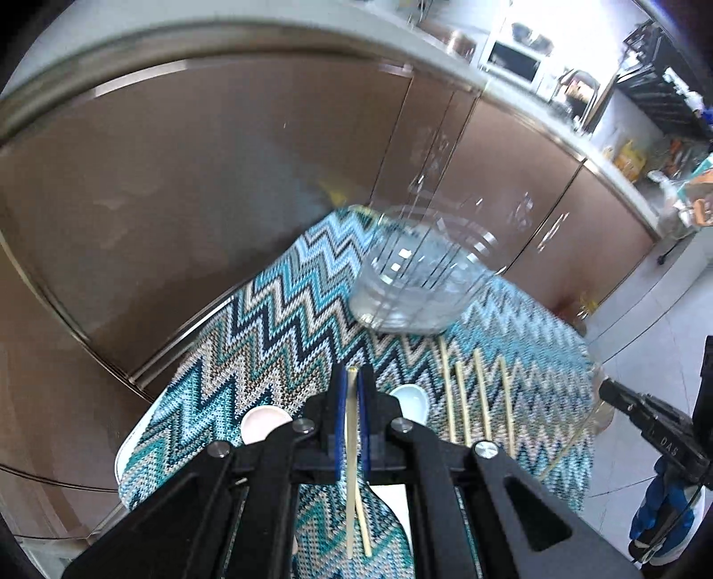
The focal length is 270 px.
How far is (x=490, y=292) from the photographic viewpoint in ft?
1.411

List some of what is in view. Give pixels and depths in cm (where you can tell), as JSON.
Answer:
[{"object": "zigzag cloth", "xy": [276, 321], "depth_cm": 30.8}, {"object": "clear liner", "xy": [415, 285]}, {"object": "bamboo chopstick", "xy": [351, 468]}]

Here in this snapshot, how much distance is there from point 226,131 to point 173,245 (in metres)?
0.121

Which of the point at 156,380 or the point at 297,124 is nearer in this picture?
the point at 297,124

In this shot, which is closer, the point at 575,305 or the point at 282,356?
the point at 282,356

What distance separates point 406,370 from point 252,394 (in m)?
0.174

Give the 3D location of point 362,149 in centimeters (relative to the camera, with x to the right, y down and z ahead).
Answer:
(1.6, -25.0, 40.5)

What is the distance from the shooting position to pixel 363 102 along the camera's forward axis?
31.6cm

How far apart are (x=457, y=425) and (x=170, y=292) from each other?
0.360 m

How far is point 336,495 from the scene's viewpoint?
208 mm

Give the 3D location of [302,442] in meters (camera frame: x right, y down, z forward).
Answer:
(-0.015, 0.044, 0.075)

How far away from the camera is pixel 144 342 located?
0.253 m

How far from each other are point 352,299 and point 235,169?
0.650 feet

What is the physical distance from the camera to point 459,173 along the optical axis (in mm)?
943

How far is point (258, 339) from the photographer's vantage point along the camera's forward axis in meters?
0.288

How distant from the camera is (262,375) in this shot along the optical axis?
0.265 m

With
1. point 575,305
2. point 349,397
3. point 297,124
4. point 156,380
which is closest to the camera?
point 349,397

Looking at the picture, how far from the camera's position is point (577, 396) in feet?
1.097
